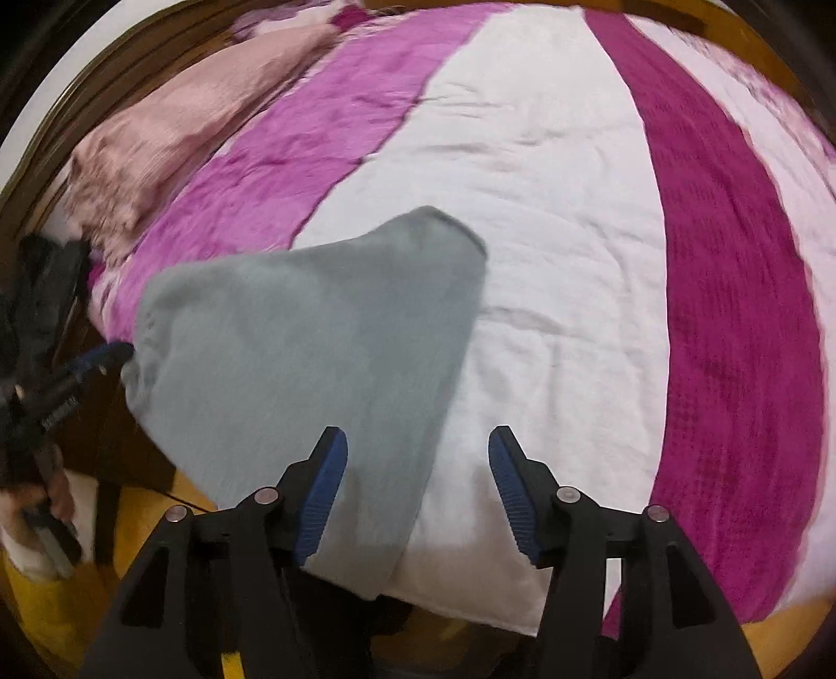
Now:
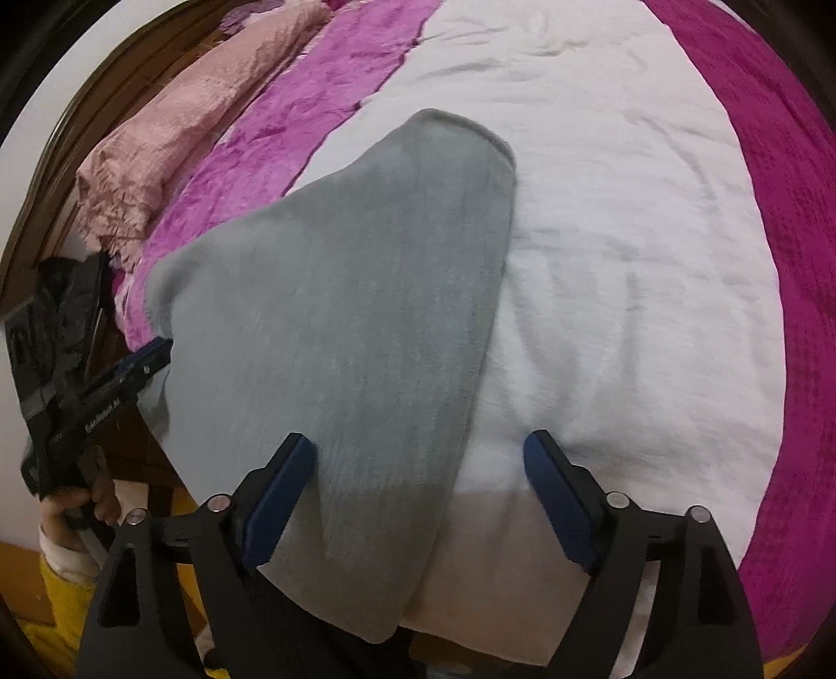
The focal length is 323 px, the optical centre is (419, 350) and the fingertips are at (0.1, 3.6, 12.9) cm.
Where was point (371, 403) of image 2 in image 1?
[375, 416]
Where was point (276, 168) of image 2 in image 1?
[281, 206]
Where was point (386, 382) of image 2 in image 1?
[388, 402]
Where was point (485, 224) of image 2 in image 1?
[463, 303]
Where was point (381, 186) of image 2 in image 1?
[392, 262]
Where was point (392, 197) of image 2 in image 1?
[400, 273]
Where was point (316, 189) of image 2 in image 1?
[336, 250]
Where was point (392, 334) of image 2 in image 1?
[394, 371]
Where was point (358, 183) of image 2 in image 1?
[373, 255]
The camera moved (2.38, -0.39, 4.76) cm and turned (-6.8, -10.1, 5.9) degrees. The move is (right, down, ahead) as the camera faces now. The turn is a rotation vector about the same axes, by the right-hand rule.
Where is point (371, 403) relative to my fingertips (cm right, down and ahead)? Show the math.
In image 1: (375, 416)
Lens distortion: small
Without the rotation = (375, 416) rotated by (6.8, 10.1, -5.9) degrees = (437, 378)
Shift in x = 437 - 371 = 66 px
Pixels from centre = 437 - 419 = 18 px
Depth = (focal length * move right - pixels from centre * move ahead) / shift = (323 * 2.38 - 18 * 4.76) / 66 = (768.74 - 85.68) / 66 = 683.06 / 66 = 10.3 cm
Right of the camera = (x - centre x) * depth / focal length = (371 - 419) * 10.3 / 323 = -1.5 cm
Down from the camera = (y - centre y) * depth / focal length = (403 - 350) * 10.3 / 323 = 1.7 cm
Offset = (right, down, depth) - fingertips = (-1.5, 1.7, 10.3) - (0.1, 3.6, 12.9) = (-1.6, -1.9, -2.6) cm
Would closing now pinch that exact spot? no
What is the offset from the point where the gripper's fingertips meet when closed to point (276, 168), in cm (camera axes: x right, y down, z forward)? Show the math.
In image 1: (281, 206)
Lens distortion: too large to triangulate
Estimated depth ≈ 23.8 cm
Right of the camera ≈ -13.0 cm
Down from the camera ≈ -16.5 cm
Offset = (right, down, depth) - fingertips = (-13.0, -16.5, 23.8) - (0.1, 3.6, 12.9) = (-13.1, -20.1, 10.9) cm
Would closing now pinch that exact spot? no
